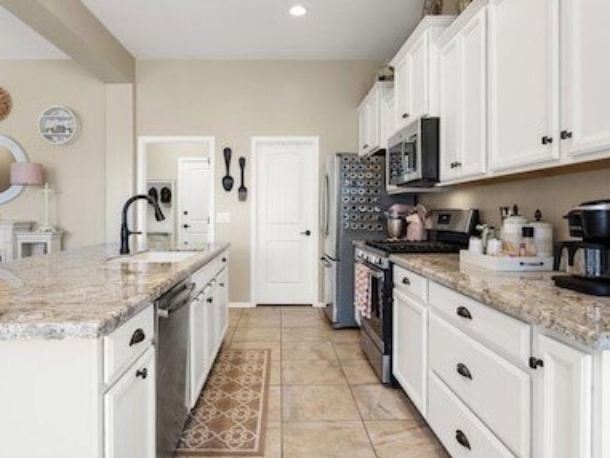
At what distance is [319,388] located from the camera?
276 cm

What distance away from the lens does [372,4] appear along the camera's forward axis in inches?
145

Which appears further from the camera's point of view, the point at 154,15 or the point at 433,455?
the point at 154,15

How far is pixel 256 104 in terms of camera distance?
16.4 ft

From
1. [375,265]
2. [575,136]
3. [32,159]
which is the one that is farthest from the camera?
[32,159]

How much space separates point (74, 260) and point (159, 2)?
247 centimetres

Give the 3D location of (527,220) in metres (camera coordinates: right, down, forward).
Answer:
(1.19, -0.05, 2.35)

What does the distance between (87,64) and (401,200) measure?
341 centimetres

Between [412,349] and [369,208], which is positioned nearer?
[412,349]

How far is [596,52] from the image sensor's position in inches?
55.0

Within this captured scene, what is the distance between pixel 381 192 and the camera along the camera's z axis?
164 inches

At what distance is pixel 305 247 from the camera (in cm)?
519

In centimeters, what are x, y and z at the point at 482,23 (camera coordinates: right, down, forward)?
(88, -102, 214)

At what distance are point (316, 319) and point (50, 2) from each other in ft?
11.9

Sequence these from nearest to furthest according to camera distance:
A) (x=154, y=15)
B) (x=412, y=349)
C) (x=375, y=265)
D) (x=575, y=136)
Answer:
(x=575, y=136)
(x=412, y=349)
(x=375, y=265)
(x=154, y=15)

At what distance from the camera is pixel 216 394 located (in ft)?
8.59

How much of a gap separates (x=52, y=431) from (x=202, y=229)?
6001 millimetres

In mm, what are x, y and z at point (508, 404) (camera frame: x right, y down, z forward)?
(634, 548, 1374)

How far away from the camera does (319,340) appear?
3.81 m

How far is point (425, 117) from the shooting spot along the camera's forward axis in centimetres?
279

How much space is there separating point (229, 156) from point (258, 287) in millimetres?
1594

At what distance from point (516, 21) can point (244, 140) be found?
3.55 metres
